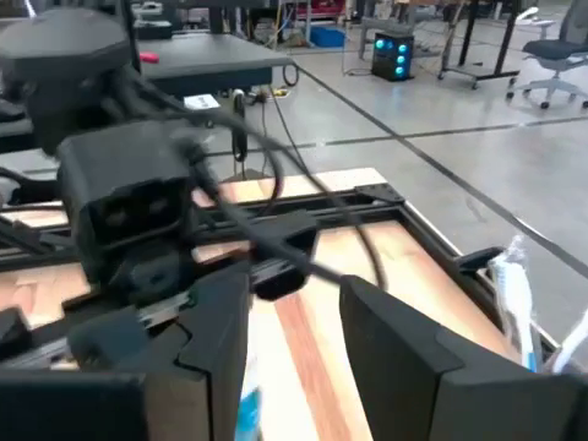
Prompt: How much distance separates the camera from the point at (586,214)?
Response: Roughly 233.8 centimetres

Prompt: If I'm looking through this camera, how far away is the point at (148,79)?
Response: Roughly 82.2 centimetres

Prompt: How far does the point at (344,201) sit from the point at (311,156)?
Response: Roughly 232.1 centimetres

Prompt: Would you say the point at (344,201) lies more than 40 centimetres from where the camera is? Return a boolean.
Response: True

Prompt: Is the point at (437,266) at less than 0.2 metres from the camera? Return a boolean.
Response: False

